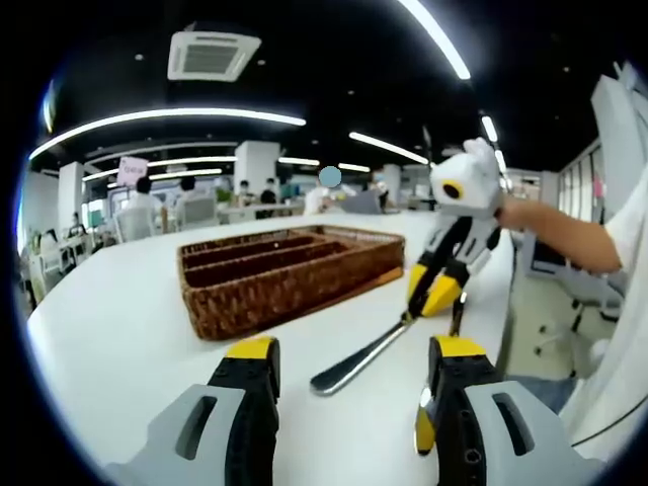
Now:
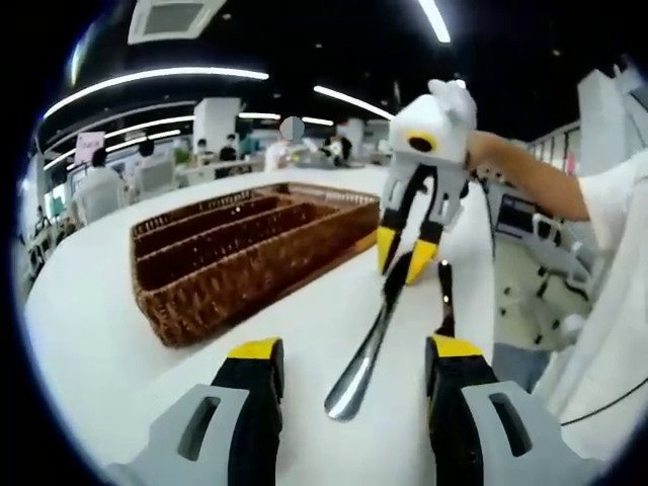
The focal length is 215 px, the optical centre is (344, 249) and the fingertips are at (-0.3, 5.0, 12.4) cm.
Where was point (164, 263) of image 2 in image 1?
[208, 275]
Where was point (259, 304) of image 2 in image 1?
[285, 317]
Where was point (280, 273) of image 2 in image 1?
[309, 296]
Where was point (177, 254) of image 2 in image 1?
[220, 270]
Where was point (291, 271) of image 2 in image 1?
[318, 296]
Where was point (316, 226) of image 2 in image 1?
[342, 258]
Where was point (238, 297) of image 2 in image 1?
[269, 309]
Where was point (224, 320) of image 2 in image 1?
[254, 326]
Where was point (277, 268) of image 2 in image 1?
[306, 291]
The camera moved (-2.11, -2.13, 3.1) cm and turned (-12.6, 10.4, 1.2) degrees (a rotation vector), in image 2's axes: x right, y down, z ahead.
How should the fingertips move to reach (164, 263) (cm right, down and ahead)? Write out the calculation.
Match in image 1: (208, 275)
Lens distortion: too large to triangulate
Estimated depth ≈ 15.8 cm
Right of the camera ≈ -18.0 cm
Down from the camera ≈ 1.4 cm
Offset = (right, down, depth) − fingertips = (-18.0, 1.4, 15.8) − (-0.3, 5.0, 12.4) = (-17.7, -3.6, 3.4) cm
If I closed now, would that point be between the fingertips? no
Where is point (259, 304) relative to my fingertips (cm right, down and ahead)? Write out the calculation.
Match in image 1: (285, 317)
Lens distortion: small
With the camera's turn undone = (285, 317) rotated by (12.6, -10.4, -1.2) degrees = (245, 272)
Parallax in y = 272 − 304 = -32 px
Pixels from centre = 272 − 249 = 23 px
Depth = (focal length × move down − pixels from centre × move ahead) ÷ parallax = (215 × (-2.13) − 23 × 3.1) ÷ (-32) = (-457.95 − 71.3) ÷ (-32) = -529.25 ÷ (-32) = 16.5 cm
Right of the camera ≈ -7.0 cm
Down from the camera ≈ 4.6 cm
Offset = (right, down, depth) − fingertips = (-7.0, 4.6, 16.5) − (-0.3, 5.0, 12.4) = (-6.7, -0.4, 4.1) cm
If I closed now, would that point be between the fingertips? no
